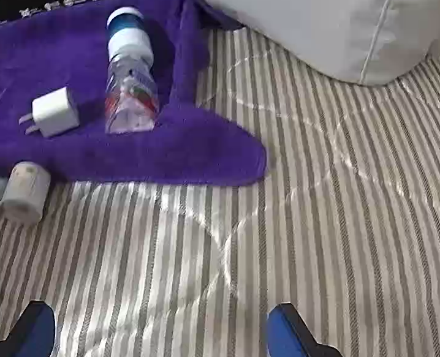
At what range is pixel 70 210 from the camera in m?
0.231

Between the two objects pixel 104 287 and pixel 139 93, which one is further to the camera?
pixel 139 93

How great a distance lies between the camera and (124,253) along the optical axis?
21.1 centimetres

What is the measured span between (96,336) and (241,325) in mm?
77

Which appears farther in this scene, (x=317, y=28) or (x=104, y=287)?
(x=317, y=28)

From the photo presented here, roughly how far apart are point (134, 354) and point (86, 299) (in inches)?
1.71

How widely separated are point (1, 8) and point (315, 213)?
0.449 meters

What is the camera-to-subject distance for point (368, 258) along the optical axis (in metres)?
0.196

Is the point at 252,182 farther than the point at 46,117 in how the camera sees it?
No

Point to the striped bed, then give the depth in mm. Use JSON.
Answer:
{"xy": [369, 253], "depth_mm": 198}

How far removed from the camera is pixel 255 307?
0.185 metres

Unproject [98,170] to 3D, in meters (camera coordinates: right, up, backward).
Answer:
(-0.077, 0.005, -0.232)

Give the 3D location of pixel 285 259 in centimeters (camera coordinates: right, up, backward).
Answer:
(3.7, -4.3, -20.1)

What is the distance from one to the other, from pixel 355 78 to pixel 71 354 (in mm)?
273

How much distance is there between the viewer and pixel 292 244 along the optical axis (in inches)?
8.12

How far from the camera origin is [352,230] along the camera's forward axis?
0.208 meters

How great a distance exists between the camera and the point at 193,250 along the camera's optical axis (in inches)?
8.24

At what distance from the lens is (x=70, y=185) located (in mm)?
246
